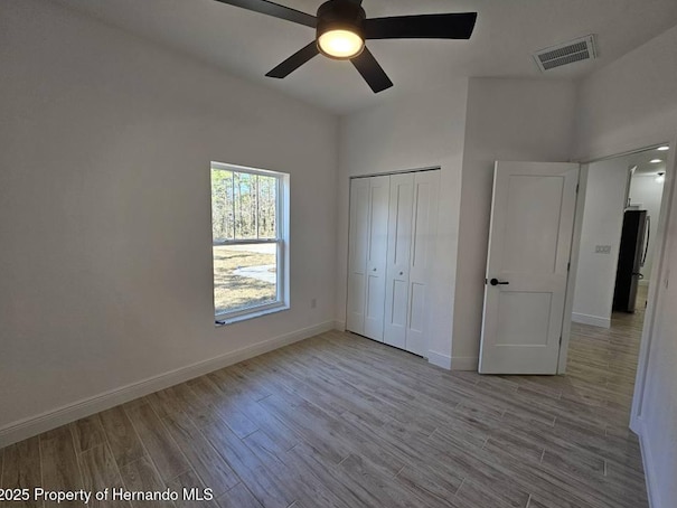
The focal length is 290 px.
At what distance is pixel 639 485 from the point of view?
5.49 feet

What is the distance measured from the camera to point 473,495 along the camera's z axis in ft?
5.25

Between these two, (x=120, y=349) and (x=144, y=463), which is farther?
(x=120, y=349)

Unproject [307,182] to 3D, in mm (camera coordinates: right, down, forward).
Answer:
(-383, -876, 3502)

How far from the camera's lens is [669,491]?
1.34 meters

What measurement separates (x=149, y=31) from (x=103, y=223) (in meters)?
1.49

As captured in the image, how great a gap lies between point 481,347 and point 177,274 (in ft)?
9.79

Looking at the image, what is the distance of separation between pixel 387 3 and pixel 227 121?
1.70 m

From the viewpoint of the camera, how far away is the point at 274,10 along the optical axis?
145 cm

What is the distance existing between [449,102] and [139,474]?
379cm

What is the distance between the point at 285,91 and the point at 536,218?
2865 mm

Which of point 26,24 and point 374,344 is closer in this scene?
point 26,24

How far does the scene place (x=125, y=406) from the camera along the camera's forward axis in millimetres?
2303

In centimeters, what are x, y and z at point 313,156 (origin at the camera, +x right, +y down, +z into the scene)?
(-30, -122, 354)

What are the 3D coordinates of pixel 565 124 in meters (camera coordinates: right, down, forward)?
(2.18, -1.24, 2.72)

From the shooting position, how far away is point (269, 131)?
3061mm

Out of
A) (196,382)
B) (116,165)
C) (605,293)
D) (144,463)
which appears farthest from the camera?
(605,293)

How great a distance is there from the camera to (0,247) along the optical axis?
1.80 m

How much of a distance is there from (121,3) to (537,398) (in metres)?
4.33

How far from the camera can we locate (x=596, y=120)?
98.3 inches

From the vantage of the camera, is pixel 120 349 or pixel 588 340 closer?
pixel 120 349

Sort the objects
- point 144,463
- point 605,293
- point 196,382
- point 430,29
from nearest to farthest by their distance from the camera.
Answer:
point 430,29 → point 144,463 → point 196,382 → point 605,293

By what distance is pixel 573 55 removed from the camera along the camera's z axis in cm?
226
